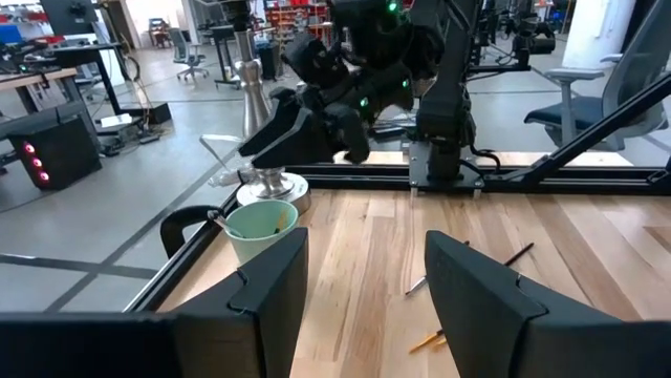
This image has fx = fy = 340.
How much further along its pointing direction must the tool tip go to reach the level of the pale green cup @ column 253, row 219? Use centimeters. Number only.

27.9

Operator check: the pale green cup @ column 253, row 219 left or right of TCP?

left

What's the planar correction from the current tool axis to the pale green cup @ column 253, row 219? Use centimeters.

left by 11.4, down by 11.7

